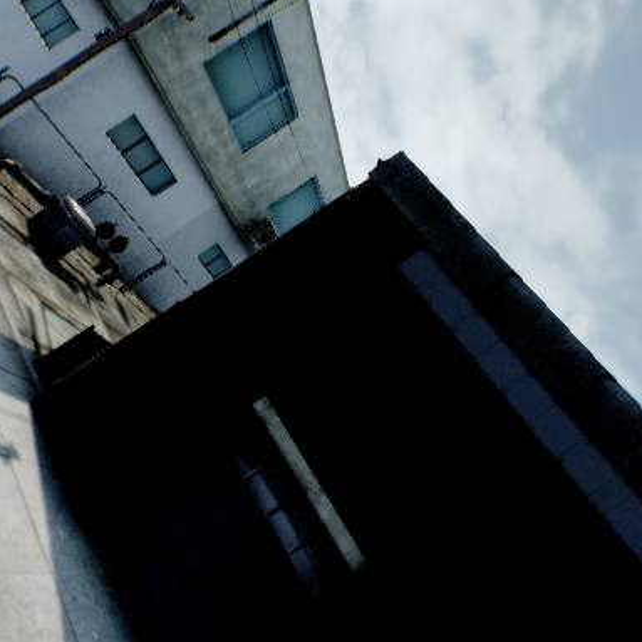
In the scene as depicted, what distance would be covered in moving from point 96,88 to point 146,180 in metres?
3.52

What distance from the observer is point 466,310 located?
6.15 meters

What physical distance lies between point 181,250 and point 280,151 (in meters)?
5.36

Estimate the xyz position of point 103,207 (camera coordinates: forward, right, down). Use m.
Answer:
(18.58, -7.24, -3.59)

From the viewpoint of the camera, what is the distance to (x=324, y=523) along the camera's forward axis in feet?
21.8

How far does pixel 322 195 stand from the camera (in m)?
23.8

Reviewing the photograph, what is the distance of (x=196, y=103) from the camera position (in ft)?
57.9

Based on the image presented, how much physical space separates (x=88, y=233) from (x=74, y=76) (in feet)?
13.5

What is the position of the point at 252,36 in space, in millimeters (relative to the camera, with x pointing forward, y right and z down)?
(17398, -2046, -8210)

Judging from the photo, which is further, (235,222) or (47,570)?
(235,222)

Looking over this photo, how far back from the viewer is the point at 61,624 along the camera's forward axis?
568cm

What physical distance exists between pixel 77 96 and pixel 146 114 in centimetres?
202

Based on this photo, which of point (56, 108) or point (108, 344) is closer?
point (108, 344)

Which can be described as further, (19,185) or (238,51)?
(238,51)

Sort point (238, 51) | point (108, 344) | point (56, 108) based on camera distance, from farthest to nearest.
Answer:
1. point (238, 51)
2. point (56, 108)
3. point (108, 344)

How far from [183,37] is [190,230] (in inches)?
273

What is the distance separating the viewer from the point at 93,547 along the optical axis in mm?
7309

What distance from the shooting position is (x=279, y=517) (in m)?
7.33

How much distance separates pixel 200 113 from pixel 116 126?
258cm

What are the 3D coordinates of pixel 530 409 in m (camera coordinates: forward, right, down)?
(5.50, 2.18, 0.96)

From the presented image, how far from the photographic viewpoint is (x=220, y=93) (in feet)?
59.4

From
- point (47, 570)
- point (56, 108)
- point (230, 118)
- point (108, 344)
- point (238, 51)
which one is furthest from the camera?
point (230, 118)

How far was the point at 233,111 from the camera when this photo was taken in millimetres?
18838
